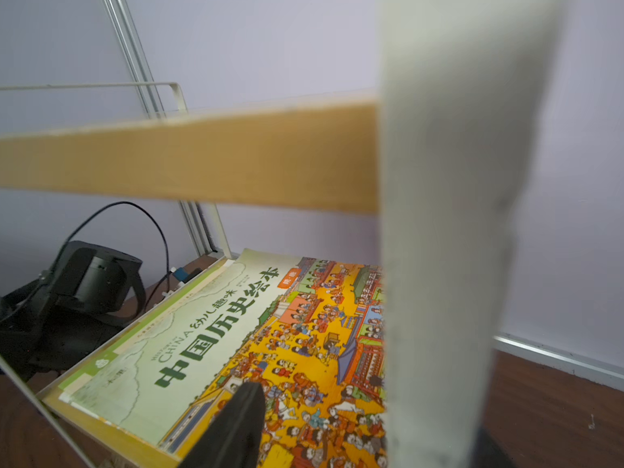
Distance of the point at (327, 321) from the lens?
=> 238 mm
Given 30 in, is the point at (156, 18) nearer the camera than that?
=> Yes
